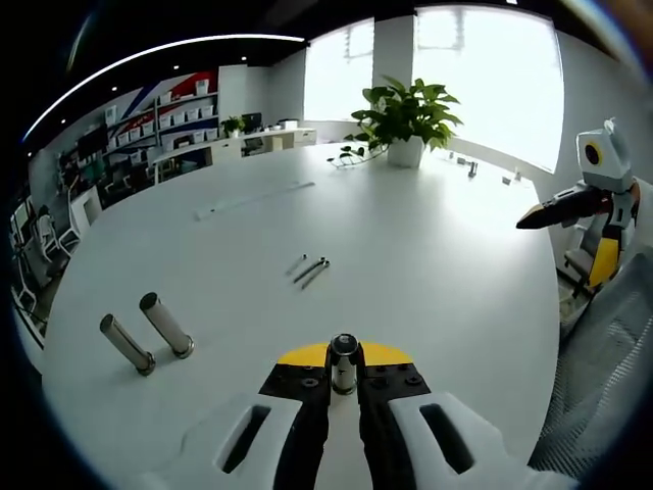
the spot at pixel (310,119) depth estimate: 3.516 meters.
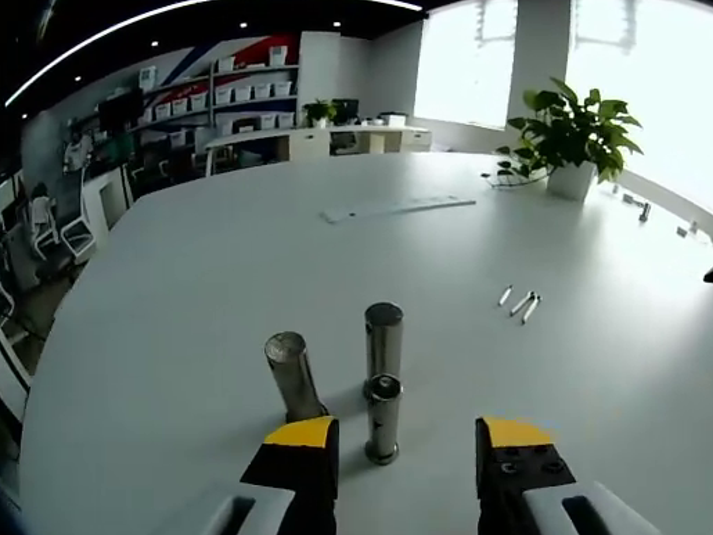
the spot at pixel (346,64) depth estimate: 4.501 meters.
